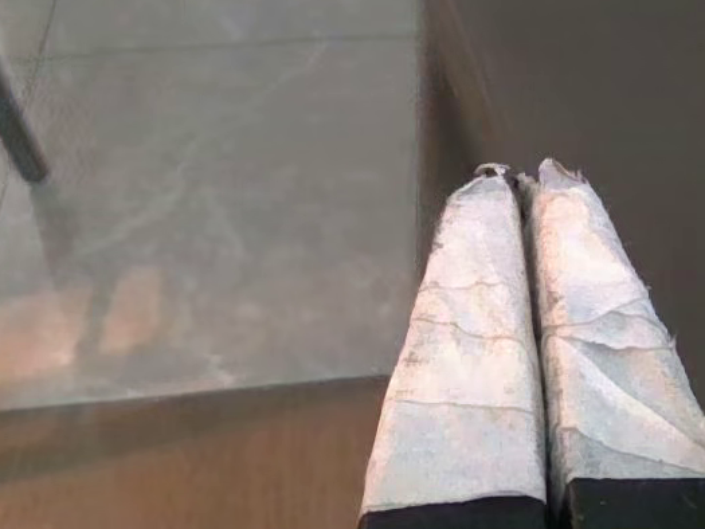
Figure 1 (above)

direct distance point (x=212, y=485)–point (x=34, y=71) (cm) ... 73.3
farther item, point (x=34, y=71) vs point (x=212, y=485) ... point (x=34, y=71)
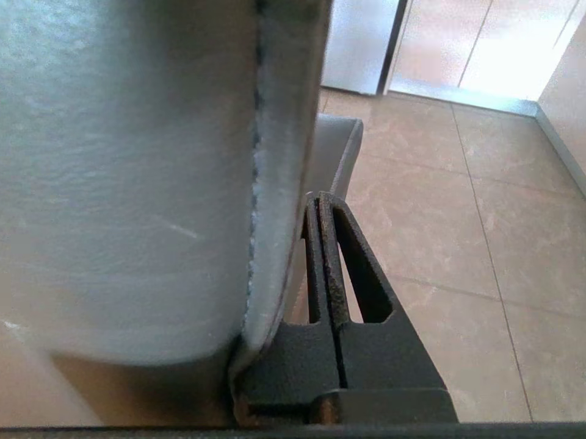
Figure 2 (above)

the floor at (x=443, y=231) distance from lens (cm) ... 111.8
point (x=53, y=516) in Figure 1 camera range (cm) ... 88.4
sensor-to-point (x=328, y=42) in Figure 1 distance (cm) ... 134.3
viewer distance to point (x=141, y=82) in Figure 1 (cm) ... 129.6
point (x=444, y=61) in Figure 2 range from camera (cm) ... 174.4
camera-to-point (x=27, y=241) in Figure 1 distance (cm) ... 111.2
